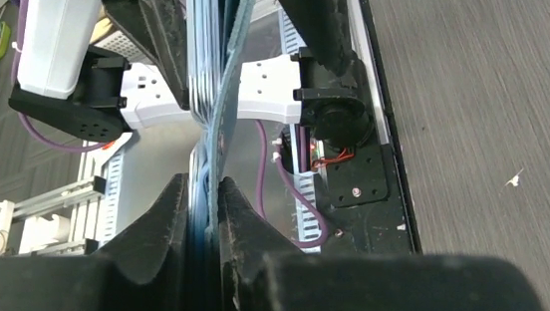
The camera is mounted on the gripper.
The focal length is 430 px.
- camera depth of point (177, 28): 5.1 in
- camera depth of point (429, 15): 22.9 in
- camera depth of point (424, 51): 22.4 in
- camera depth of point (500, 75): 20.3 in
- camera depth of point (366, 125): 20.6 in
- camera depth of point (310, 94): 17.5 in
